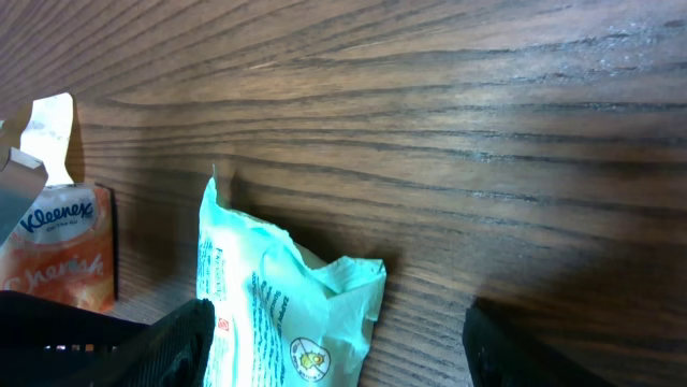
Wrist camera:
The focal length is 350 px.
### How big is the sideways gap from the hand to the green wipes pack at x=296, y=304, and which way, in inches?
left by 0.5 inches

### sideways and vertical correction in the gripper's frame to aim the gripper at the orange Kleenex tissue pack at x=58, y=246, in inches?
left by 5.7 inches, down by 1.1 inches

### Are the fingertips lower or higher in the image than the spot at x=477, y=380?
higher

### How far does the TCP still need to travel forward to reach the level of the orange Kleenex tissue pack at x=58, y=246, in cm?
7.6 centimetres

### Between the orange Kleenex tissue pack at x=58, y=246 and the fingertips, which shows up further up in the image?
the orange Kleenex tissue pack at x=58, y=246

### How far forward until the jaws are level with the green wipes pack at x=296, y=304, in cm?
1.1 centimetres

